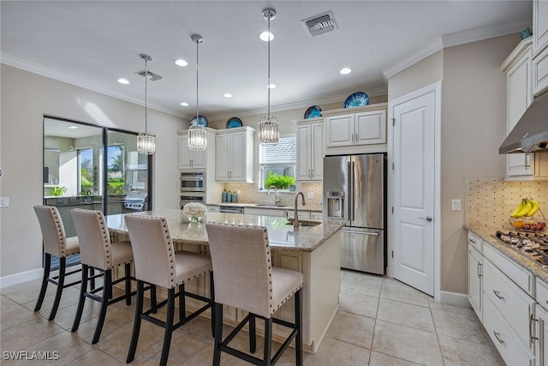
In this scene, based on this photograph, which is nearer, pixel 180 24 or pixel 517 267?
pixel 517 267

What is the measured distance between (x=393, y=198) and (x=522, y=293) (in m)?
2.02

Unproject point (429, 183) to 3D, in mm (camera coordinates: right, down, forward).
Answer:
(1825, 0, 3004)

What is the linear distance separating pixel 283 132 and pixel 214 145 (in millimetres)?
1557

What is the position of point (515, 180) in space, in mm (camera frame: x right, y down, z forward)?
(2325, -25, 2459)

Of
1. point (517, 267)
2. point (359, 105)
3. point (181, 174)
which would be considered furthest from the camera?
point (181, 174)

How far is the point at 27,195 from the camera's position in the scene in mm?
3418

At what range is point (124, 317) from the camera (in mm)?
2547

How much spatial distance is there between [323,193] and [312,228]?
175cm

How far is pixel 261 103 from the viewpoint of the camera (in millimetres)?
5027

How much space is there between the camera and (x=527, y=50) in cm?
216

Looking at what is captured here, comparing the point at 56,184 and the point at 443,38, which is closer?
the point at 443,38

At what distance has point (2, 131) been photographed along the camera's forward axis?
3.18 m

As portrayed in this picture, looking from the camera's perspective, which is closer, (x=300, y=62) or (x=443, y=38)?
(x=443, y=38)

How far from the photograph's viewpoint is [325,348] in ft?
6.85

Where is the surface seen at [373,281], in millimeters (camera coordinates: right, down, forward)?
(1358, 1340, 3482)

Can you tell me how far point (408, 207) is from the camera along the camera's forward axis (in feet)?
10.8

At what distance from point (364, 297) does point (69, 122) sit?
191 inches

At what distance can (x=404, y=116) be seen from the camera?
3.36 meters

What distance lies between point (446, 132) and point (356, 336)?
91.9 inches

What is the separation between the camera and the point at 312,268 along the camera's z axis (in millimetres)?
1995

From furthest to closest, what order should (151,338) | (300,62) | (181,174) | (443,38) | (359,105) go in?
(181,174) > (359,105) > (300,62) > (443,38) > (151,338)

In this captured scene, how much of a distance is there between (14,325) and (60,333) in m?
0.53
